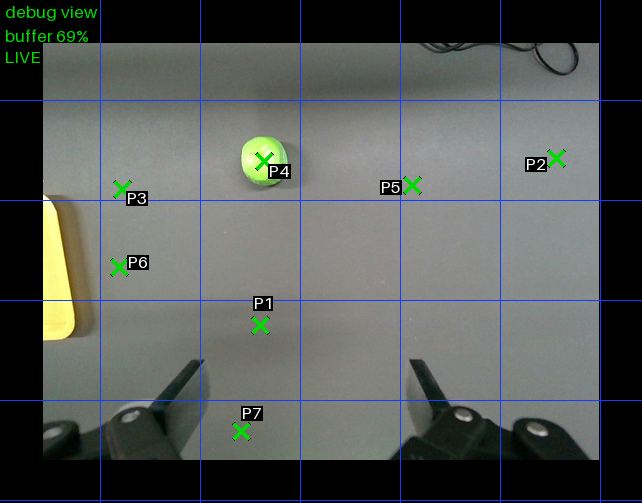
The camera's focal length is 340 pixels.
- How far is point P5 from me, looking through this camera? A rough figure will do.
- 57 centimetres
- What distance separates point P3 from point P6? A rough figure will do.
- 14 centimetres
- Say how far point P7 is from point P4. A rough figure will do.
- 52 centimetres
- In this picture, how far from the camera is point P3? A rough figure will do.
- 59 centimetres
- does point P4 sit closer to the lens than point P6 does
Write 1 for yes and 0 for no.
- 1
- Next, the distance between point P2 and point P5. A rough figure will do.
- 24 centimetres
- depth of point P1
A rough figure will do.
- 62 centimetres
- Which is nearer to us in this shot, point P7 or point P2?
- point P2
